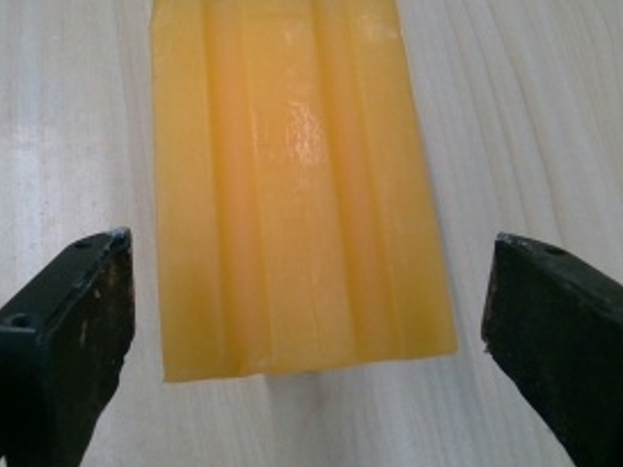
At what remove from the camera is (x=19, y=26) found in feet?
0.72

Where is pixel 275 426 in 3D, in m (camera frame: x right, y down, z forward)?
(-0.014, 0.076, 0.196)

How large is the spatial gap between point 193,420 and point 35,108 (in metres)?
0.15

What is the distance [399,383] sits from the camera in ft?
0.68

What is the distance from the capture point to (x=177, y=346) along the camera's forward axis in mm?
116

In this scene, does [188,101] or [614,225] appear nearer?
[188,101]

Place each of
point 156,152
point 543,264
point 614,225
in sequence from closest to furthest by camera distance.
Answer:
point 543,264
point 156,152
point 614,225

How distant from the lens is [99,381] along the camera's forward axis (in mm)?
79

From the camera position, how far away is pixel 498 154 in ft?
0.78

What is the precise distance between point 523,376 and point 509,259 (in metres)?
0.02

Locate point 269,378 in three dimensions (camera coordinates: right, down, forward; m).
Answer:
(-0.017, 0.058, 0.200)

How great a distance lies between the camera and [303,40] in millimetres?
135

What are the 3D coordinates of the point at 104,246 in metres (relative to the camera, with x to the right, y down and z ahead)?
(-0.036, 0.002, 0.084)

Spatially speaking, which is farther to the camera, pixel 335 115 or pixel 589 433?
pixel 335 115

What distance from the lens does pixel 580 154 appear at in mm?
244

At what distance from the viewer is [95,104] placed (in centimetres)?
21.5

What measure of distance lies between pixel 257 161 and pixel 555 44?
201 millimetres

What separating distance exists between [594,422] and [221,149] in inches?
3.73

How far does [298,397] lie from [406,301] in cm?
9.3

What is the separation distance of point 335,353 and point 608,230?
175 mm

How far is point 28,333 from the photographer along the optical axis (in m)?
0.06

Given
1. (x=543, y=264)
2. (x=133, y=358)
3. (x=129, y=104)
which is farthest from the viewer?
(x=129, y=104)

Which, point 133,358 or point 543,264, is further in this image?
point 133,358
